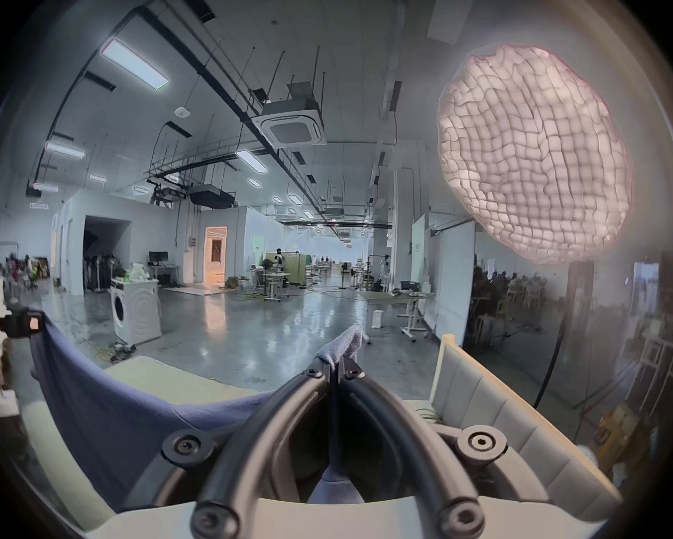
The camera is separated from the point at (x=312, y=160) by 7.0 meters.
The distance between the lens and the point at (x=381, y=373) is 2.1 meters.
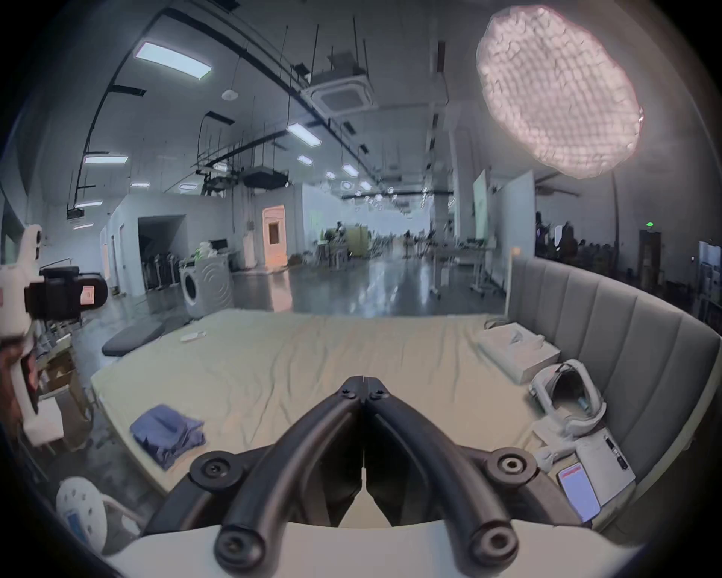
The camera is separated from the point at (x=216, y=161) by 4.7 meters.
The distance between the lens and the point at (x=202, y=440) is 0.4 meters.
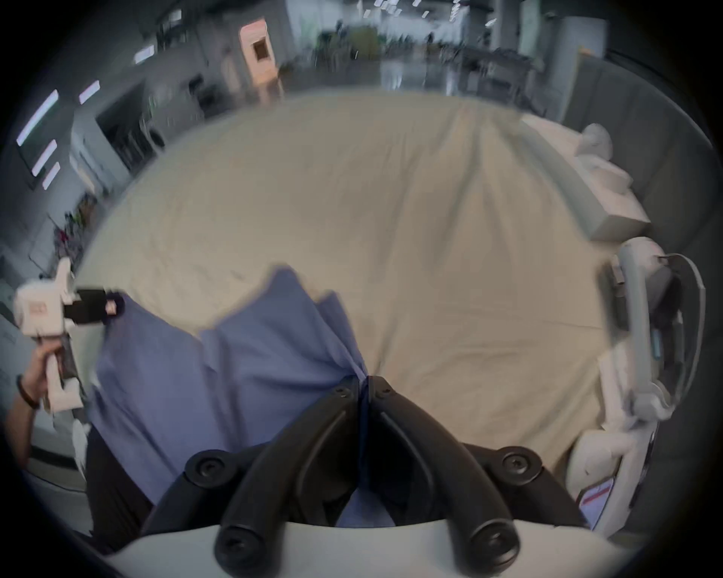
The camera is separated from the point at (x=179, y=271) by 0.2 meters.
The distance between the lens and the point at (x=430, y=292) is 0.2 meters.
